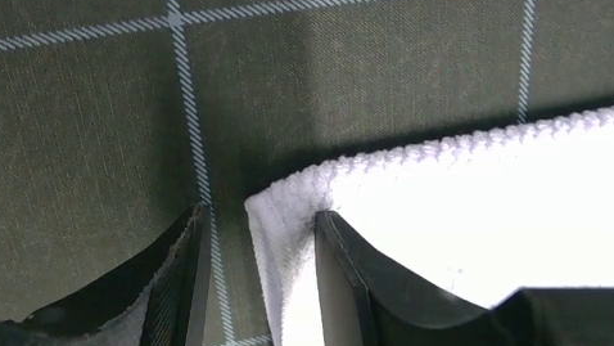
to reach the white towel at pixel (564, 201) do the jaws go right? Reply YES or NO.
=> YES
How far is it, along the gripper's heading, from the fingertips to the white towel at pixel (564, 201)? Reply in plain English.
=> Along the tool axis, the white towel at pixel (564, 201) sits beyond the tool tip by 1.3 cm.
